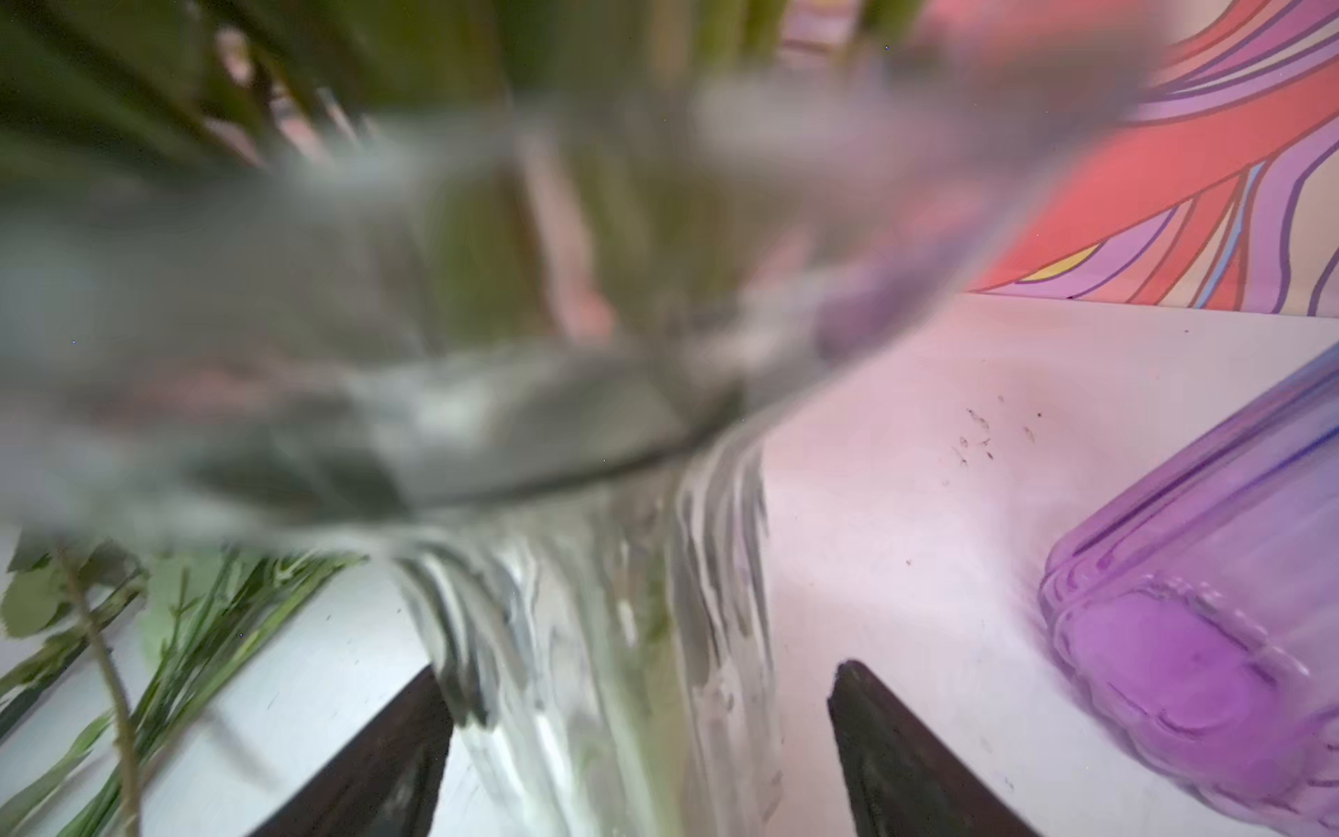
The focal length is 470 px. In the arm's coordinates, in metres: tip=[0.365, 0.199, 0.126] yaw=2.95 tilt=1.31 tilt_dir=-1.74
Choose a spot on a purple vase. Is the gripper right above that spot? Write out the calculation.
Purple vase: pixel (1188, 542)
Going straight down, the gripper lands at: (662, 817)
Gap right in the image: about 0.178 m
Gap up in the image: about 0.051 m
Image right, in the arm's axes = (cos(yaw), sin(yaw)) = (cos(2.95), sin(2.95)) = (-0.982, 0.190)
Image up, in the arm's axes = (-sin(yaw), cos(yaw)) = (-0.190, -0.982)
Move = gap right * image right + gap up * image up = 0.178 * (-0.982, 0.190) + 0.051 * (-0.190, -0.982) = (-0.184, -0.016) m
Goal = tip + move = (0.365, 0.199) + (-0.184, -0.016) = (0.181, 0.183) m
Length of the move = sqrt((-0.184)^2 + (-0.016)^2) = 0.185 m
Lined up (within 0.02 m)? 0.185 >= 0.02, so no
